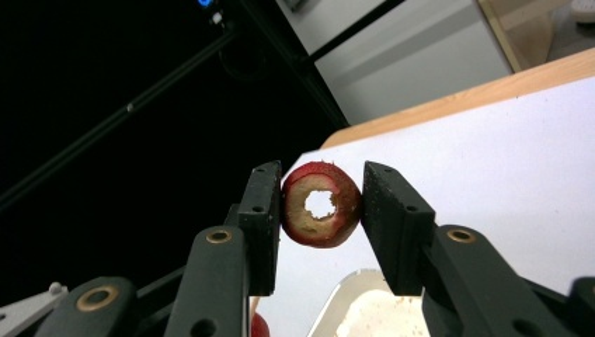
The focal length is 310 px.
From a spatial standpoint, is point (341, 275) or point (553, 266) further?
point (341, 275)

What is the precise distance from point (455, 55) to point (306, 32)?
78.2 cm

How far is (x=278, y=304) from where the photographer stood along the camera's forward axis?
1.061 feet

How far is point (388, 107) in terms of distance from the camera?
1.766 meters

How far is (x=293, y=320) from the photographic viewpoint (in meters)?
0.288

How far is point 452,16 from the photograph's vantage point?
1305mm

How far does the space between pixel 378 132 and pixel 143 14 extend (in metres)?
1.258

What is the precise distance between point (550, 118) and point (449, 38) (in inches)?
51.73

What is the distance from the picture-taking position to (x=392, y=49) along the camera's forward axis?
1.545 m

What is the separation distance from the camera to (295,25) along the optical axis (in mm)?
1717

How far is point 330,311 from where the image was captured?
9.72 inches

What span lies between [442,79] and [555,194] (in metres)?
1.464

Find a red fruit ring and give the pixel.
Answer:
[302, 226]

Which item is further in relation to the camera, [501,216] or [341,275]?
[341,275]

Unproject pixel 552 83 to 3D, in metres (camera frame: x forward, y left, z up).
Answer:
(0.331, -0.280, 0.094)

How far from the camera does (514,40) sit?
1.285m

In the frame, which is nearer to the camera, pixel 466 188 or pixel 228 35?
pixel 466 188

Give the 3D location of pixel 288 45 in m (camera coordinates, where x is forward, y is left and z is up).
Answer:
(1.530, 0.039, 0.622)
